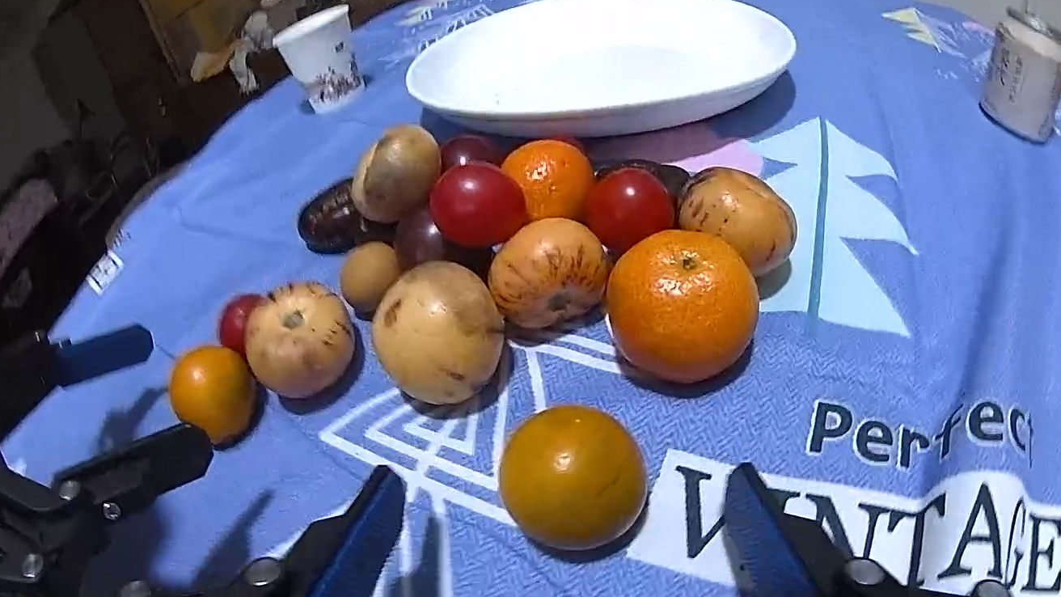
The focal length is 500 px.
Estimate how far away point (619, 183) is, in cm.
16.5
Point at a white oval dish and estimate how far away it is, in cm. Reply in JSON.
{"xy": [619, 60], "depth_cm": 31.4}
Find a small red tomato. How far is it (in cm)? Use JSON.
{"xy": [475, 202], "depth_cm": 15.5}
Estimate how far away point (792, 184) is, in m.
0.212
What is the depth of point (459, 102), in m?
0.294
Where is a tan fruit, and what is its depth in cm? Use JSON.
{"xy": [732, 205], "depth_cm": 15.6}
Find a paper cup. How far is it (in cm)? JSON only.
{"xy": [314, 45], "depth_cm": 32.0}
